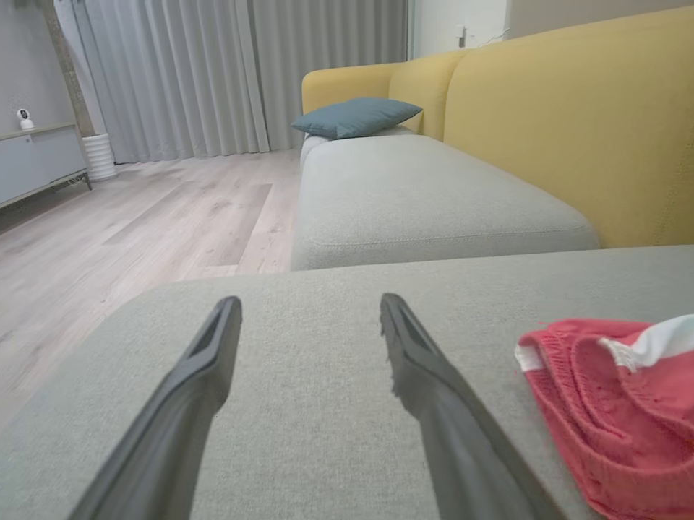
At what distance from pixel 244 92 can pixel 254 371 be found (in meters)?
3.686

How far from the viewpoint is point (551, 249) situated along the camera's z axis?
0.661 m

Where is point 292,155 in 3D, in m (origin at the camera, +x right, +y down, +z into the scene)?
(-0.523, -0.993, 3.355)

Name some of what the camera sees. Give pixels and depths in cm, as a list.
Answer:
- garment [649,404]: 19.7 cm
- blue pillow [356,115]: 166.9 cm

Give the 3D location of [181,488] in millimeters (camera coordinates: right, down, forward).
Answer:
(-29, 41, 58)

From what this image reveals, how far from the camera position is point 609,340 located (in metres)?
0.230

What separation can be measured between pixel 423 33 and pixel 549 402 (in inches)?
126.44

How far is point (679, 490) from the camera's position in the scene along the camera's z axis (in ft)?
0.541

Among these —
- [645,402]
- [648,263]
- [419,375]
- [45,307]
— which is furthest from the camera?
[45,307]

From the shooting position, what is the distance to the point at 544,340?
0.782 feet

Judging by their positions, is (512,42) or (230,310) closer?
(230,310)

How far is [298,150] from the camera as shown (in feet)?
11.990

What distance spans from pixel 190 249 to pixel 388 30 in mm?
2947

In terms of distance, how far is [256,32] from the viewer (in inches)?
126.63

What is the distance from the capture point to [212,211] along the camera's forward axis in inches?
75.89

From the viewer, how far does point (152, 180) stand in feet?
9.003

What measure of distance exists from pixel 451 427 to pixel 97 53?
4.392m

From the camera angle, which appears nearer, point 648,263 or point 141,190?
point 648,263
